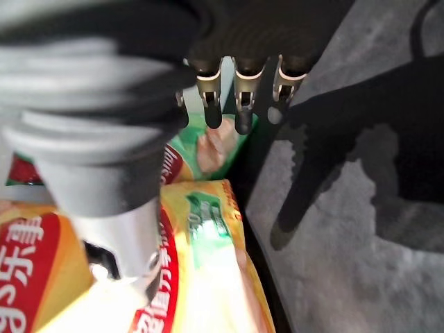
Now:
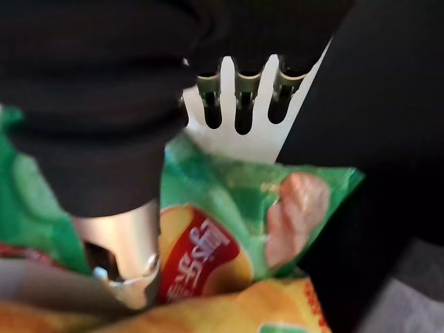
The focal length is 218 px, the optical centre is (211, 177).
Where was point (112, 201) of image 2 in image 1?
on the gripper
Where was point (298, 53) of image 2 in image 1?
on the gripper
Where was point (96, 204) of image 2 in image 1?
on the gripper
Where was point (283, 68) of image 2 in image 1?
on the gripper
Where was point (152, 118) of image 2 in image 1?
on the gripper
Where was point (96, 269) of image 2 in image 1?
on the gripper
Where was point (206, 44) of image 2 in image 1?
on the gripper
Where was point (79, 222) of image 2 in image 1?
on the gripper
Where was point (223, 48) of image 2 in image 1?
on the gripper
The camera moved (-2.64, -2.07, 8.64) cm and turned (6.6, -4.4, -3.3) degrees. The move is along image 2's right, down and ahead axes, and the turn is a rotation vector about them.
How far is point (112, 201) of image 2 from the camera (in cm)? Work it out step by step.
Same point in image 1: it moves with the camera, so can't triangulate
Depth: about 7.0 cm
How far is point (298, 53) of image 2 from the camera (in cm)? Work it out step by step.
Same point in image 1: it moves with the camera, so can't triangulate
Depth: about 7.4 cm
